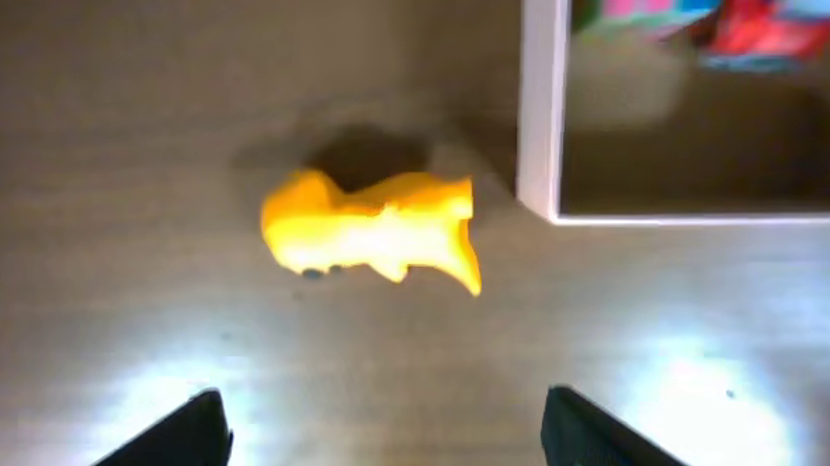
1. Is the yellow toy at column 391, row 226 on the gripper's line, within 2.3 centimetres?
no
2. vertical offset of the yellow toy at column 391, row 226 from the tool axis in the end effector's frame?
down by 3.7 centimetres
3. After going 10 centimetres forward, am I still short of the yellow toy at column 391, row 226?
yes
